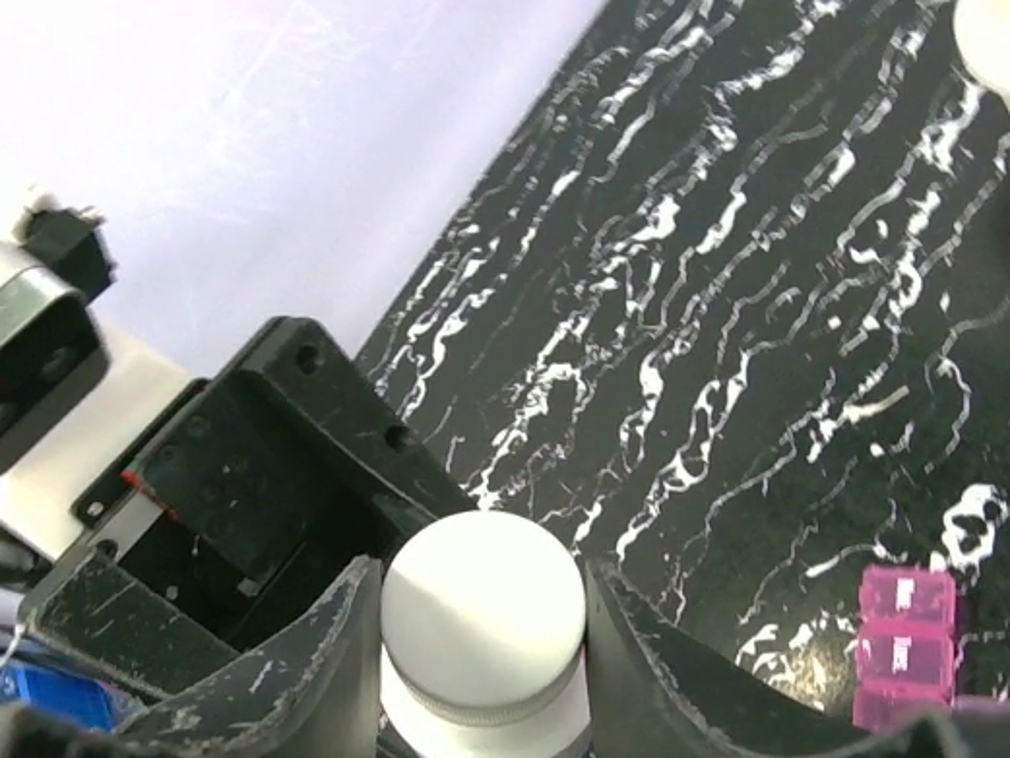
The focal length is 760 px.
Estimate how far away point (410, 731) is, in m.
0.16
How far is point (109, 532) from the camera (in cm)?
18.9
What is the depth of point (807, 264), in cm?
48.6
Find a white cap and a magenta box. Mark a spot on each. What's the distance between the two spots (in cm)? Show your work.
White cap: pixel (481, 594), depth ~ 14.1 cm
Magenta box: pixel (896, 594), depth ~ 36.0 cm
Offset in the image plane ~ 19.8 cm
Depth offset = 36.0 - 14.1 = 21.9 cm
Distance = sqrt(offset in the image plane**2 + depth offset**2) = sqrt(19.8**2 + 21.9**2) = 29.5 cm
